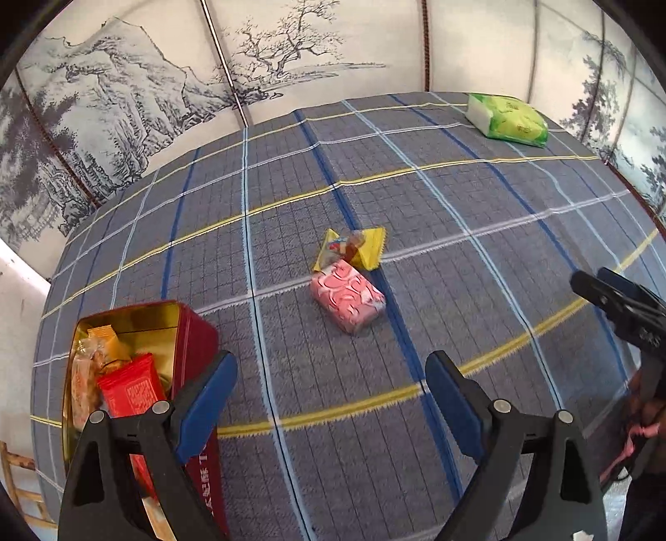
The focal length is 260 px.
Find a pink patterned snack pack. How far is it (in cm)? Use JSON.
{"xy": [352, 301], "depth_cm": 17.1}
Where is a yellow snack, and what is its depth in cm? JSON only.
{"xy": [361, 249], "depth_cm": 19.5}
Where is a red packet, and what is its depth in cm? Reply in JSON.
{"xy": [130, 389], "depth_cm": 13.5}
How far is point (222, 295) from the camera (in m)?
0.220
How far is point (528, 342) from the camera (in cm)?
15.6
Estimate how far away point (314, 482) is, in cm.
13.2
